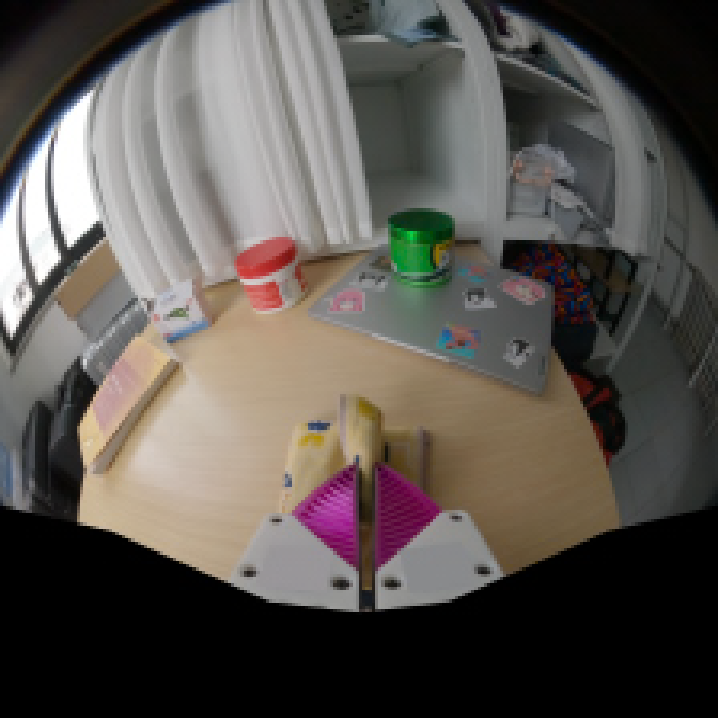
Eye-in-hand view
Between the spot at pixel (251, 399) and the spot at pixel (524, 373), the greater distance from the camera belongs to the spot at pixel (251, 399).
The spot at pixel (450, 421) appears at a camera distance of 10 inches.
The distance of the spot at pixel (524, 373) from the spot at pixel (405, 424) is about 5 inches.
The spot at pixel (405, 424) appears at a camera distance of 10 inches.
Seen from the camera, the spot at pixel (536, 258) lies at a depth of 27 inches.
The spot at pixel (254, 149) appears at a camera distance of 12 inches.
